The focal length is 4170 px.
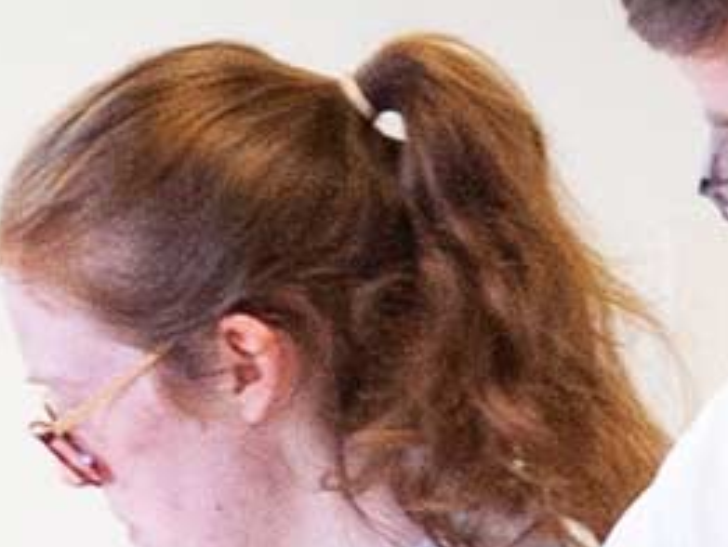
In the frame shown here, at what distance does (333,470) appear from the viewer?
6.61 feet

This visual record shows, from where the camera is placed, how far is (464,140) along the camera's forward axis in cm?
205

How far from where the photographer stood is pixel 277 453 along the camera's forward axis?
2046 mm

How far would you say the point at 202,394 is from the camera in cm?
204

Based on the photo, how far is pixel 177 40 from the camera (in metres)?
3.54

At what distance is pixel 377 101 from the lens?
6.94 feet

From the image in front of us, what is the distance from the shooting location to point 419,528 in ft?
6.56

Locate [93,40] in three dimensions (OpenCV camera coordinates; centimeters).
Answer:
(-23, -20, 352)

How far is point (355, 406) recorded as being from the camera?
203cm

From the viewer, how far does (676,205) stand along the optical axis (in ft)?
12.0

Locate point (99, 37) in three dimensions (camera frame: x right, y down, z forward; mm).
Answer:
(-222, -199, 3521)
